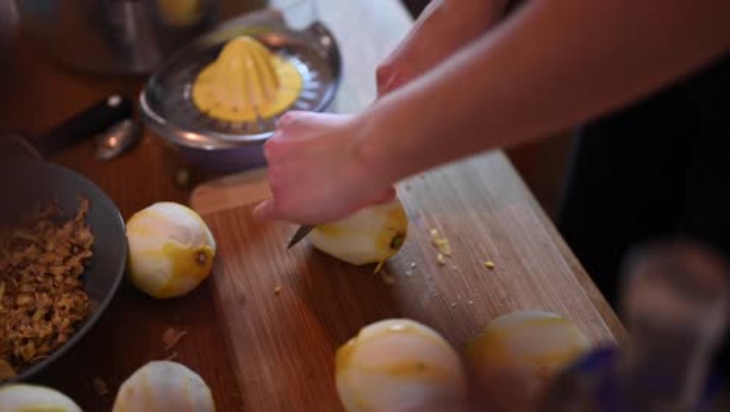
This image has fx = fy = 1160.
<question>Report the depth value at the peeled lemon at 364,234. [centimetres] Leave out the unit.</question>
<answer>77.4</answer>
<question>Report the depth value at the citrus juicer at 240,88. [centimetres] Leave out the unit.</question>
<answer>89.4</answer>
<question>Report the depth value at point 431,348. [centimetres] Leave out the unit.</question>
<answer>68.9</answer>
<question>Report the depth value at point 336,250. [centimetres] Leave out the unit.</question>
<answer>78.7</answer>
<question>Report the depth value at point 604,247. [centimetres] Leave out the unit.</question>
<answer>98.9</answer>
